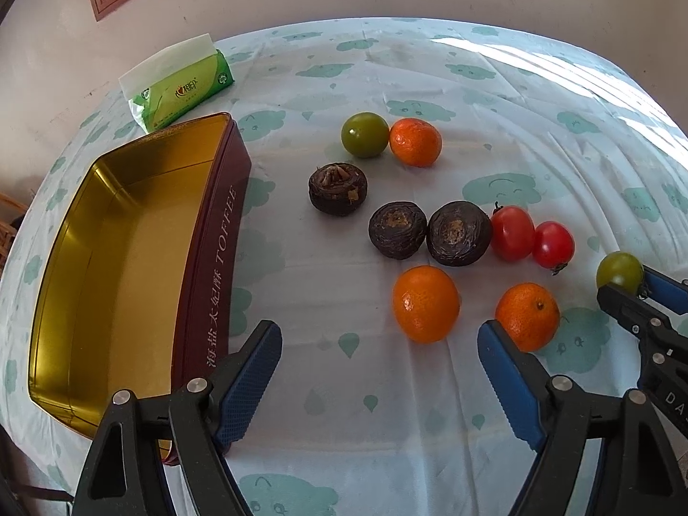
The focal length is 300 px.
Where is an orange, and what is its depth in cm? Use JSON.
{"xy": [423, 298], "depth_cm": 13.8}
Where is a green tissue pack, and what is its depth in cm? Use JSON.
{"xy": [171, 82], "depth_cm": 24.4}
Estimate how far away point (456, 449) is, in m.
0.122
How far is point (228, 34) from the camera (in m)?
0.581
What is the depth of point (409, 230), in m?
0.167
